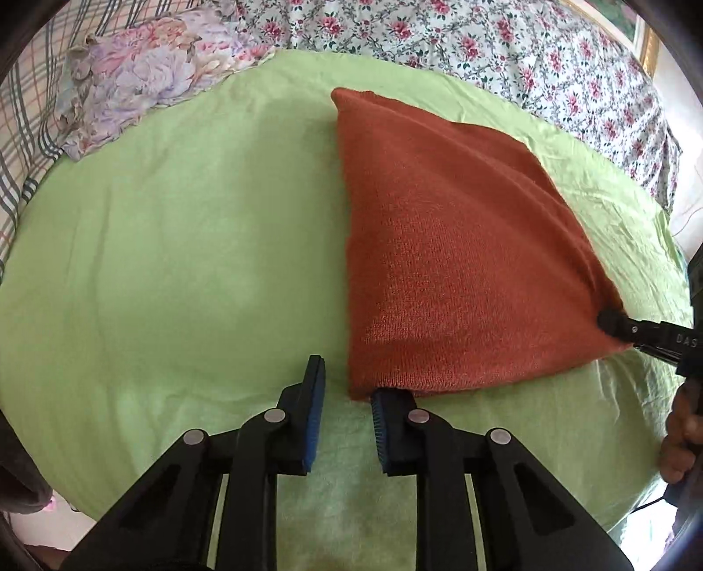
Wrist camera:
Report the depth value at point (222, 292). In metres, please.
0.138 metres
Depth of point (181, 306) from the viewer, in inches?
5.1 inches
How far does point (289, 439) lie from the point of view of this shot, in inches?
2.7 inches
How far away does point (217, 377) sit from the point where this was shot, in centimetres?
11.2 centimetres
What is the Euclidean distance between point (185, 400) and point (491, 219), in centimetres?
20.1 centimetres
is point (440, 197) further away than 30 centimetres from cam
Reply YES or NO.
NO
